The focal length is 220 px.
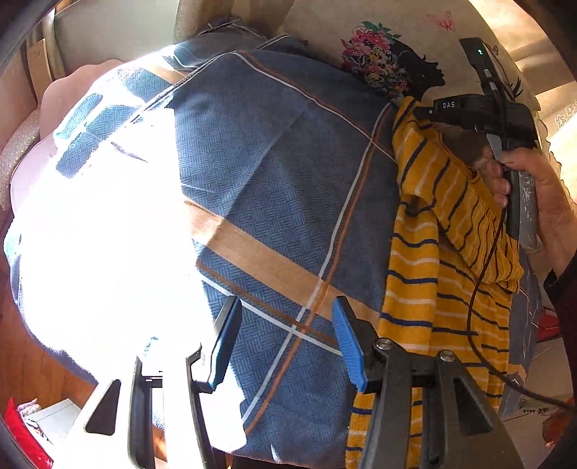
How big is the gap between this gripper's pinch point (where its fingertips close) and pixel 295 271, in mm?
39

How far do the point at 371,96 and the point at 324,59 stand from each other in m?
0.098

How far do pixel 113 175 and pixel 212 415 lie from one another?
0.198m

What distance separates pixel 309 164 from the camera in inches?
7.92

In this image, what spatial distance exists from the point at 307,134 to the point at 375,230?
12.0 cm

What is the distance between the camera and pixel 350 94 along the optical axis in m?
0.261

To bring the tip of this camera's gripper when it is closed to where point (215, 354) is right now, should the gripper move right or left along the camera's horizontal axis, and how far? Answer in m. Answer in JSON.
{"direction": "left", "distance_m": 0.027}

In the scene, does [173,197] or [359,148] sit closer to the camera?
[173,197]

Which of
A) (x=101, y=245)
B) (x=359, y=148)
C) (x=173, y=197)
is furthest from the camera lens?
(x=359, y=148)

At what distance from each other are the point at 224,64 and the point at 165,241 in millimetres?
221

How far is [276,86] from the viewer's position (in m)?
0.219

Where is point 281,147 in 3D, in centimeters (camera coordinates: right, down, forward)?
(-0.6, -9.1, 19.8)

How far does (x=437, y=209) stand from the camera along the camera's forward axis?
198 millimetres

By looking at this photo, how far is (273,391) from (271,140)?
0.214 m

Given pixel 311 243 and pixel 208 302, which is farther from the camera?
pixel 311 243

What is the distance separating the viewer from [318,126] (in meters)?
0.222

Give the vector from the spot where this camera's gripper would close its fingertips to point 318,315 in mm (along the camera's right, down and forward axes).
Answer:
(24, 21, 30)

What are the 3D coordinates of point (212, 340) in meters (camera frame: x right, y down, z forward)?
(-0.030, 0.039, 0.079)

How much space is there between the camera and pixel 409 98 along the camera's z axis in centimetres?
23.3

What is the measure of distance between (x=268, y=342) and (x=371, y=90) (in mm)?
378

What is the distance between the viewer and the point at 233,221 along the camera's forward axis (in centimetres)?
16.4

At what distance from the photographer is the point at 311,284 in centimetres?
16.7

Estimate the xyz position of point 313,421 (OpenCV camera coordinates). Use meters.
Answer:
(0.021, 0.138, 0.130)

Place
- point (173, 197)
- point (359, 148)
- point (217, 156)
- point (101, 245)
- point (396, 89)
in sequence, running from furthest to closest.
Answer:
point (396, 89) → point (359, 148) → point (217, 156) → point (173, 197) → point (101, 245)

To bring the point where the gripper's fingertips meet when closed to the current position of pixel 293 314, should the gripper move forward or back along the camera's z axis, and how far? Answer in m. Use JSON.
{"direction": "forward", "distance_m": 0.026}

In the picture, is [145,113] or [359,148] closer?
[145,113]

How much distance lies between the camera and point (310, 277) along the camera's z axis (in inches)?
6.63
